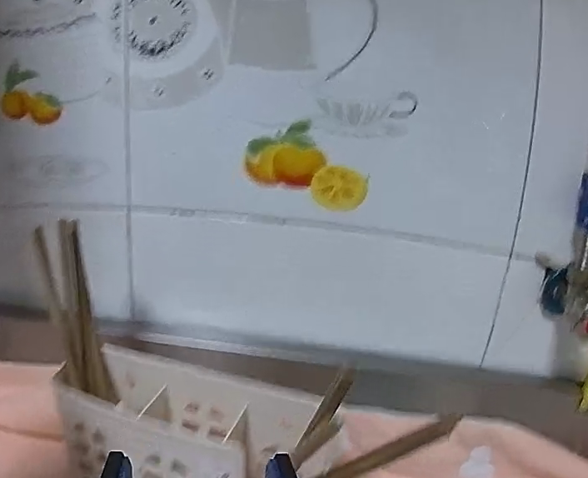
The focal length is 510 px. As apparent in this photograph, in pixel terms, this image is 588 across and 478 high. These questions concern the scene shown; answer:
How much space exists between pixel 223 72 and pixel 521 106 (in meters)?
0.24

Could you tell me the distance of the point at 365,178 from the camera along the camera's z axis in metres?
0.41

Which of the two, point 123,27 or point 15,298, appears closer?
point 123,27

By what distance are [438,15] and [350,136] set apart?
125 mm

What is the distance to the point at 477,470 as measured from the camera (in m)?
0.44

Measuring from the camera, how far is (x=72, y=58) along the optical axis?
39.2 centimetres

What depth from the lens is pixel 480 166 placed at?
398 millimetres

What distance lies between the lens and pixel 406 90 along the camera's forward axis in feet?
1.26

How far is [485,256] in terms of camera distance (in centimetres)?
41.9

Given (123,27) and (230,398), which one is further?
(123,27)

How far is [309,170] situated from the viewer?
0.41m

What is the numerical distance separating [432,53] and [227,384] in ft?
0.96

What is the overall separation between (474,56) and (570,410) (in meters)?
0.33

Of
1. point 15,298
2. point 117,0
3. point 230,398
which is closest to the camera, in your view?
point 230,398

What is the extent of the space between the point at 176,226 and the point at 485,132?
0.887 feet

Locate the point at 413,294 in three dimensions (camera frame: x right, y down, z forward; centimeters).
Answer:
(10.4, 4.4, 43.5)

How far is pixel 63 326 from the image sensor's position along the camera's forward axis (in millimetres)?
336

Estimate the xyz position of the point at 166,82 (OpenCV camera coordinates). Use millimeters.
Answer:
(-98, -130, 396)

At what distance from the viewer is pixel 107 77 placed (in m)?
0.40

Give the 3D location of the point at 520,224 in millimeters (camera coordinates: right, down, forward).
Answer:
(194, -20, 408)

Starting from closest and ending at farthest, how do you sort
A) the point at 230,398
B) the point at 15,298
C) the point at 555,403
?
1. the point at 230,398
2. the point at 555,403
3. the point at 15,298

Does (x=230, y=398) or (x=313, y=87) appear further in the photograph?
(x=313, y=87)

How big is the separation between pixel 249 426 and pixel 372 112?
254 millimetres
